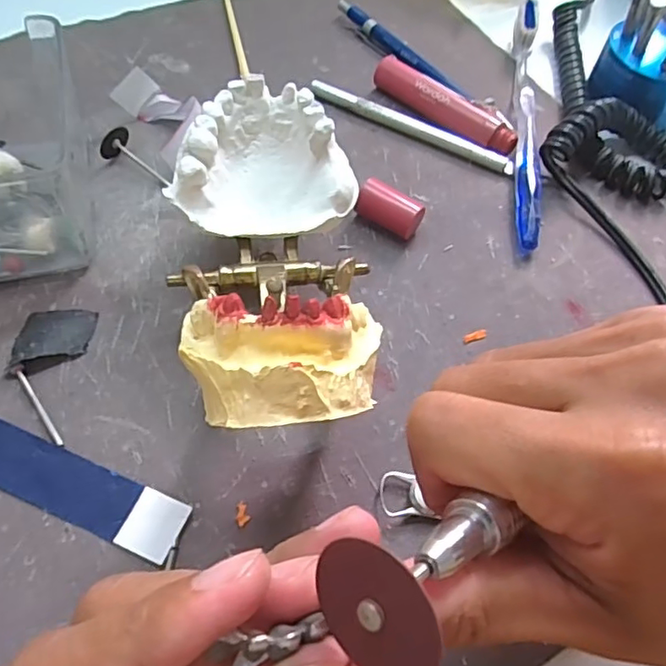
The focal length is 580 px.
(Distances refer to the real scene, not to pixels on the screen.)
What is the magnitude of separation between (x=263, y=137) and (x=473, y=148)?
0.392 ft

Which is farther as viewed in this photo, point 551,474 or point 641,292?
point 641,292

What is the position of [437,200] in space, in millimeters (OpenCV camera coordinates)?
(52, -66, 291)

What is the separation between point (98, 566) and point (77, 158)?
0.190 m

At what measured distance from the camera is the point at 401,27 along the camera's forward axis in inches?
14.55

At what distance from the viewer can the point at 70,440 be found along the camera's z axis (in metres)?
0.211

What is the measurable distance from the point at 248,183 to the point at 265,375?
0.118 meters

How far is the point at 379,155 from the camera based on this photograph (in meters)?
0.305

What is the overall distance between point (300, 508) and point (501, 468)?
4.12 inches

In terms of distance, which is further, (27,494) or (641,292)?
(641,292)

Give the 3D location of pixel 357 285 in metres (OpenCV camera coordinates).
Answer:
(0.011, -0.021, 0.260)

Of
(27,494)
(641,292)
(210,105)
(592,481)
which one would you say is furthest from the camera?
(641,292)

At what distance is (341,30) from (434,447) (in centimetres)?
31.5

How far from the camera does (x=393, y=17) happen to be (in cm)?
37.2

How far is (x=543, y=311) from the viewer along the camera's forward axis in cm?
26.0

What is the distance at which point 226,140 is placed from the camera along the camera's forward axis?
23.1cm

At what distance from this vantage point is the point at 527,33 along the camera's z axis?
34.5cm

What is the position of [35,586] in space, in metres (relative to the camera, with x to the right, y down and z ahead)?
(-0.097, 0.082, 0.186)

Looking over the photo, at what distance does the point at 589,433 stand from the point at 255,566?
6.9 cm

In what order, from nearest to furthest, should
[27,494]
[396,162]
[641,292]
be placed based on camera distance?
[27,494]
[641,292]
[396,162]

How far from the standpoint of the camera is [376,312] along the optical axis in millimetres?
252

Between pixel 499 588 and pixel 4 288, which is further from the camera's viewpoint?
pixel 4 288

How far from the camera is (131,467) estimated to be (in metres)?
0.208
